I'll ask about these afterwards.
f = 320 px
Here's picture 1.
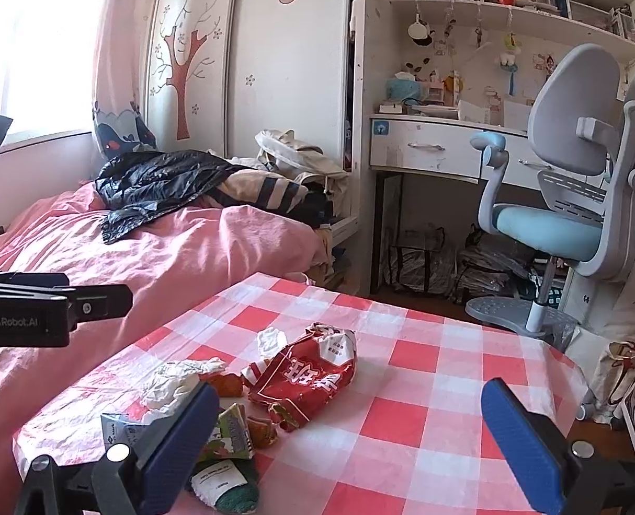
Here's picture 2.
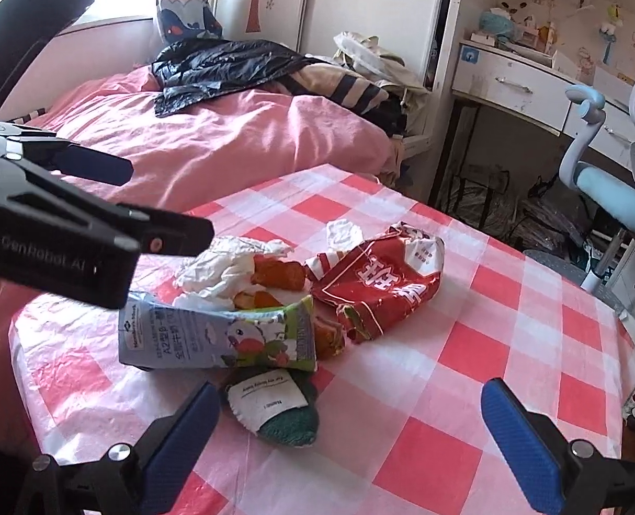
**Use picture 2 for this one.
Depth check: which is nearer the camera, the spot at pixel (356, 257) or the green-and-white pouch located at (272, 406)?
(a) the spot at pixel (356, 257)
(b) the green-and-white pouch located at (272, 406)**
(b)

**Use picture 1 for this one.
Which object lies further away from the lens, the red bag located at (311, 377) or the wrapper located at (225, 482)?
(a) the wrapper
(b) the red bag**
(b)

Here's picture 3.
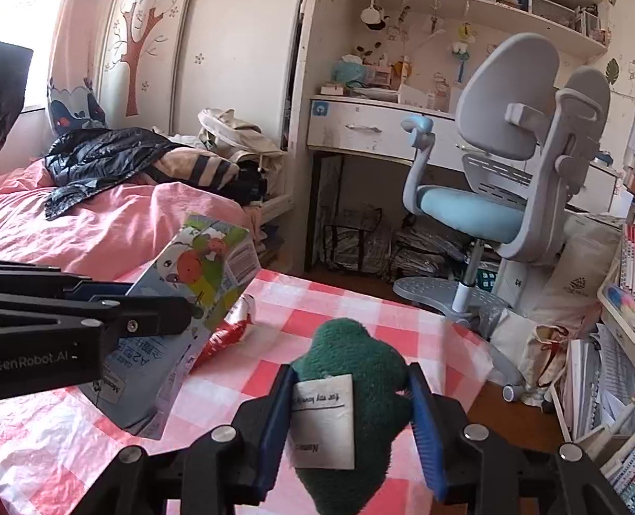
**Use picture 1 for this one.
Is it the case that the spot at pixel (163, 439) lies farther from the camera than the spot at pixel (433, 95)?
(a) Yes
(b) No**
(b)

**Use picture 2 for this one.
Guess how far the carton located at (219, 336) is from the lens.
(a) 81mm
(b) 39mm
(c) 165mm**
(c)

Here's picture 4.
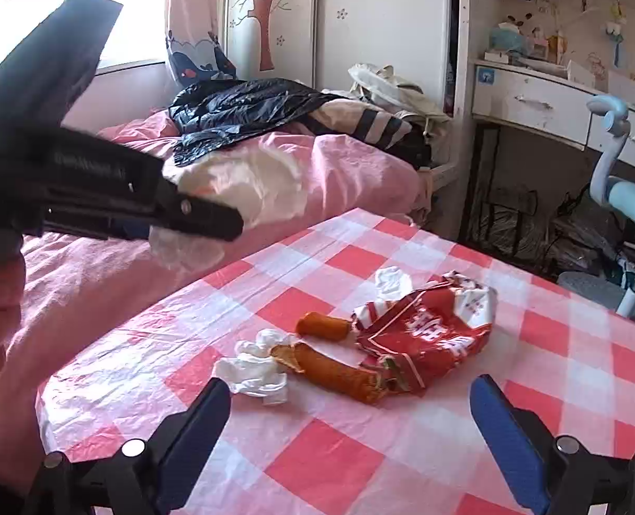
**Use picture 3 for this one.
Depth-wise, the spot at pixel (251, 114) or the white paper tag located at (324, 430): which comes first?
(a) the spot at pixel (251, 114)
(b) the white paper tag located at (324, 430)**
(b)

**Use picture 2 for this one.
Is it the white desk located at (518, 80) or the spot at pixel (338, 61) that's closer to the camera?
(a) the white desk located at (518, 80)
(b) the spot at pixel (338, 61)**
(a)

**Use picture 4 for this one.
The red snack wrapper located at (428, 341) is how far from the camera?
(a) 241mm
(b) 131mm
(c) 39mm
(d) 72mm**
(a)

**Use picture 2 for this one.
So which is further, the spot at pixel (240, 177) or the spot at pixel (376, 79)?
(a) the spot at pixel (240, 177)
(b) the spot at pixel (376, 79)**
(b)

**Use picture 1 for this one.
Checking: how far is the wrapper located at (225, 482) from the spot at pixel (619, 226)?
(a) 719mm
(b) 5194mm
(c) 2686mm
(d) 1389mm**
(a)

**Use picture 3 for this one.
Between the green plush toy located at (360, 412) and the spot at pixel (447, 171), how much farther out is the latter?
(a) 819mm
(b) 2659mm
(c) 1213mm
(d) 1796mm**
(c)

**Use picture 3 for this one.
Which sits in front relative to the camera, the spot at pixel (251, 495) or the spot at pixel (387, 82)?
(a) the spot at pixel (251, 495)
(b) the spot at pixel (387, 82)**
(a)

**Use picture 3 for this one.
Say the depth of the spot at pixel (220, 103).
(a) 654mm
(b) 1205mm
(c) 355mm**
(b)

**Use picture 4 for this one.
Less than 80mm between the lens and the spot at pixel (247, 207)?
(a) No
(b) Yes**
(a)

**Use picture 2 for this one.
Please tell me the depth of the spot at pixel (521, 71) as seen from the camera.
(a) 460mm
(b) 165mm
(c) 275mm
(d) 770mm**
(d)

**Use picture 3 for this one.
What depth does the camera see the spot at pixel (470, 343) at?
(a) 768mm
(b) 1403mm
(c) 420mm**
(c)

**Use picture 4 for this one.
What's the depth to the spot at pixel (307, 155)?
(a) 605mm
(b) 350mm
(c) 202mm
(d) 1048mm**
(a)

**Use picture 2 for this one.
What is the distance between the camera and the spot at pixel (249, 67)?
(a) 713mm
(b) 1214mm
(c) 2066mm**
(a)

